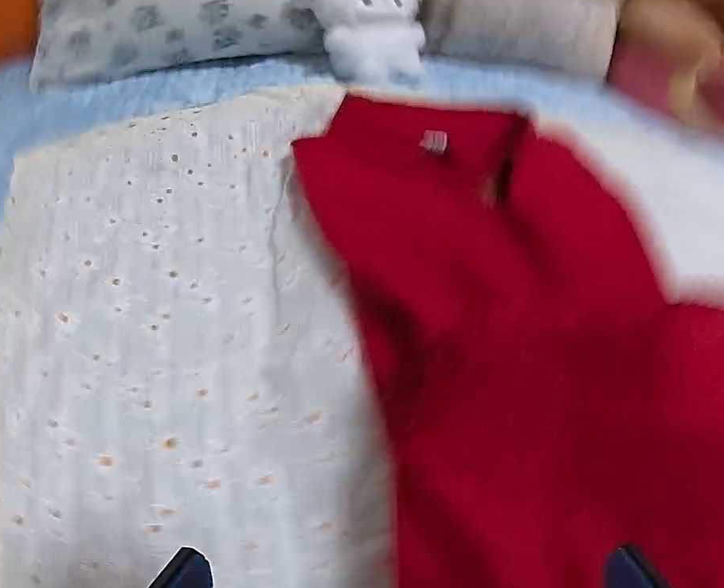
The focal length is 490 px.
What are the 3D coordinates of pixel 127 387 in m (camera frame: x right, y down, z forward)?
(-0.130, 0.045, 0.246)

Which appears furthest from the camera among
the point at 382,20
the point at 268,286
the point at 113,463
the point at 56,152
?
the point at 382,20

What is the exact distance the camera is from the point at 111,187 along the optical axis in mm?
353

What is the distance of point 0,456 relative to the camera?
0.694 ft

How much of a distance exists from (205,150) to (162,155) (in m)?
0.036

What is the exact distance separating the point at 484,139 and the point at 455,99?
0.586ft

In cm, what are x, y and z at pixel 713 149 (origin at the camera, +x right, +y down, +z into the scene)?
(56.8, -28.5, 65.0)

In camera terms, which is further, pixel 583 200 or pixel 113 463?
pixel 583 200

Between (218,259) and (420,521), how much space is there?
0.210 metres

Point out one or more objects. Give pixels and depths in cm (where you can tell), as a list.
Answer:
- small white plush toy (372,21): 50.0 cm
- white eyelet bedspread (145,383): 24.8 cm
- red knit garment (543,439)

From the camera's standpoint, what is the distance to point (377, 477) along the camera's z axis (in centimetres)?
22.3

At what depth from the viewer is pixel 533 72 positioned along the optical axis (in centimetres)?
63.2

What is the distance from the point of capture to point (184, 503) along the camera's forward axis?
0.681 feet

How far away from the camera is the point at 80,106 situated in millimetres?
452

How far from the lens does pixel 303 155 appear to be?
361mm

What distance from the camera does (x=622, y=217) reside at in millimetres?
339

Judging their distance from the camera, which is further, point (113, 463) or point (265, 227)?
point (265, 227)

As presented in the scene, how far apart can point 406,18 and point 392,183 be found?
0.316 m
